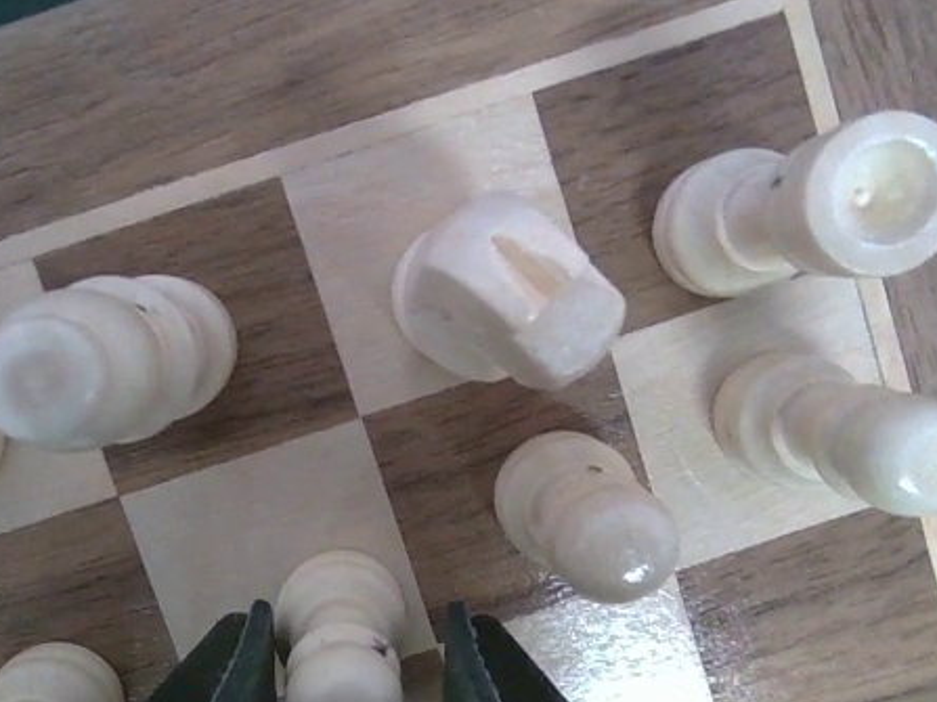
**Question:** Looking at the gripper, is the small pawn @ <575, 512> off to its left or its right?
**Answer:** right

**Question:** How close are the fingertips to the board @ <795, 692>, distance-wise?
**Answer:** 5.5 cm

